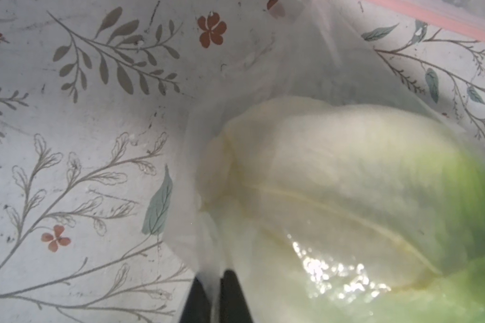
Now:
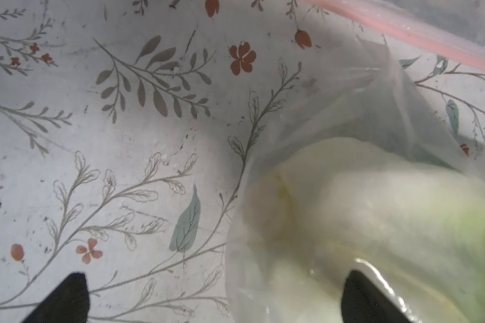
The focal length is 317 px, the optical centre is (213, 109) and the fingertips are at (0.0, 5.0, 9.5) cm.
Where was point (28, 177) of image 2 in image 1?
out of view
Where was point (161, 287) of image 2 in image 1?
[135, 272]
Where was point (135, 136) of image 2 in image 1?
[99, 115]
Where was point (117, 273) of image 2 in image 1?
[88, 259]
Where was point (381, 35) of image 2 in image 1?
[356, 0]
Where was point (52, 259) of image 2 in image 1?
[16, 248]
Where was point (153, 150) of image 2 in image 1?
[119, 130]
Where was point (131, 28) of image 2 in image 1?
out of view
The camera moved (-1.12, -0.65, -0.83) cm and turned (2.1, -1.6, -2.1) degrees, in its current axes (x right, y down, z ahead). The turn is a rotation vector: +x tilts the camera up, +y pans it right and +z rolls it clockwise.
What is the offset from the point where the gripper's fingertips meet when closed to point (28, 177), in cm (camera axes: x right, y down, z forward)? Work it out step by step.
Same point in image 1: out of view, so can't triangulate
Depth: about 15.3 cm
Right of the camera: about -8.9 cm
Down from the camera: about 3.1 cm
Offset = (right, down, depth) - fingertips = (-8.9, 3.1, 15.3) - (0.0, 5.0, 9.5) = (-8.9, -1.9, 5.8) cm
Between the fingers? no
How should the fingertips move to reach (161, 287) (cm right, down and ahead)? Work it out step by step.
Same point in image 1: (135, 272)
Lens distortion: small
Without the rotation = (135, 272) rotated by (-2.1, 1.6, 2.1) degrees = (137, 283)
Shift in x = 137 - 161 = -24 px
Pixels from centre = 137 - 213 = -76 px
Depth = (focal length * move right - pixels from centre * move ahead) / shift = (317 * (-1.12) - (-76) * (-0.83)) / (-24) = (-355.04 - 63.08) / (-24) = -418.12 / (-24) = 17.4 cm
Right of the camera: about -2.8 cm
Down from the camera: about 9.2 cm
Offset = (right, down, depth) - fingertips = (-2.8, 9.2, 17.4) - (0.0, 5.0, 9.5) = (-2.8, 4.2, 7.9) cm
Between the fingers? no
